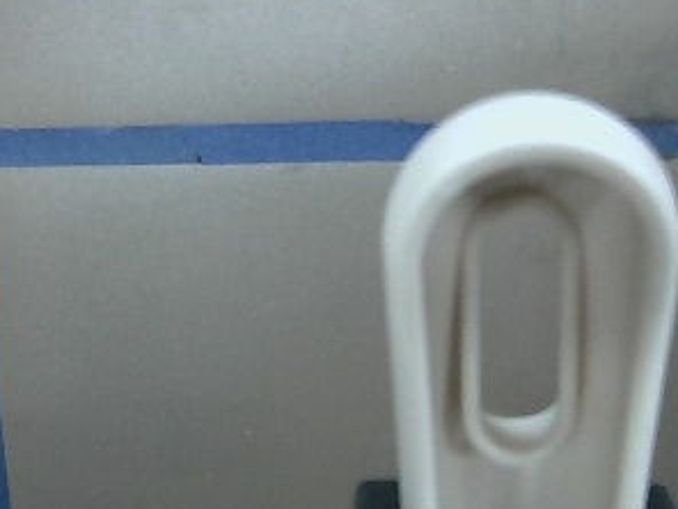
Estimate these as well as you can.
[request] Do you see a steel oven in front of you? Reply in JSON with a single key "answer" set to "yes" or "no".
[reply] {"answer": "no"}
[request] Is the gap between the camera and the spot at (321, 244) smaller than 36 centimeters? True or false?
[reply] true
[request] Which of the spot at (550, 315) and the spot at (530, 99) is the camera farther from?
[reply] the spot at (550, 315)
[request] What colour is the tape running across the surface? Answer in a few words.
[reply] Blue
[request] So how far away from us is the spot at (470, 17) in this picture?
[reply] 24.9 centimeters
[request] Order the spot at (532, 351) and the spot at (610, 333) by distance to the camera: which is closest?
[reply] the spot at (610, 333)
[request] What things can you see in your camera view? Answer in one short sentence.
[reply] I can see a handle-like object with a slot in it, strips of tape, a plain flat surface and small dark parts at the bottom edge.
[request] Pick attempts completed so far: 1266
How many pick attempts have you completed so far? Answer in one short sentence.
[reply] I have completed 1266 pick attempts so far.
